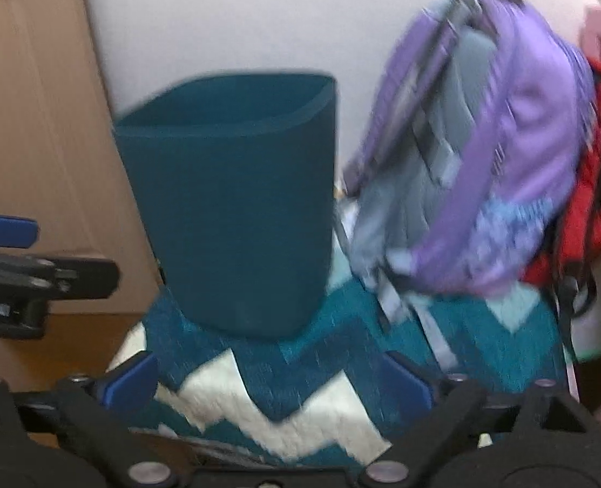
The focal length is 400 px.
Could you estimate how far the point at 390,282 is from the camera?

The distance between the lens and the point at 390,282 is 19.4 inches.

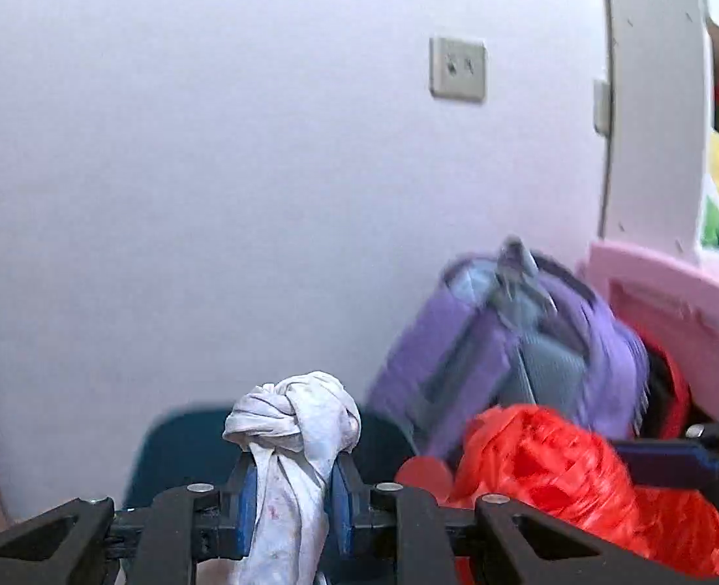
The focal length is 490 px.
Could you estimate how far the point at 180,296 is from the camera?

The distance between the lens and the point at 180,296 is 23.8 inches.

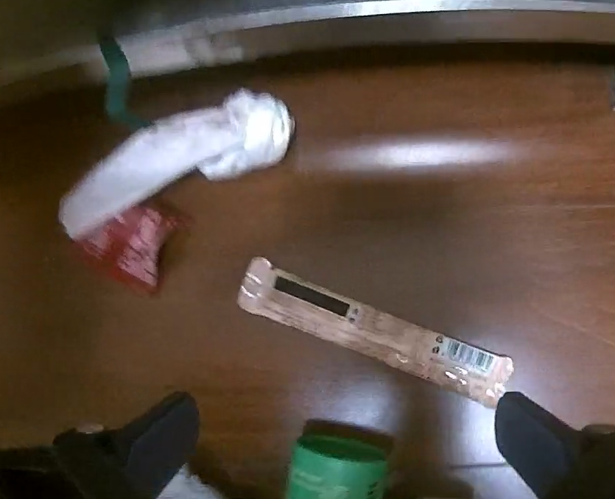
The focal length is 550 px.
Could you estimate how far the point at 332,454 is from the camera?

The distance between the lens and the point at 332,454 is 9.9 inches.

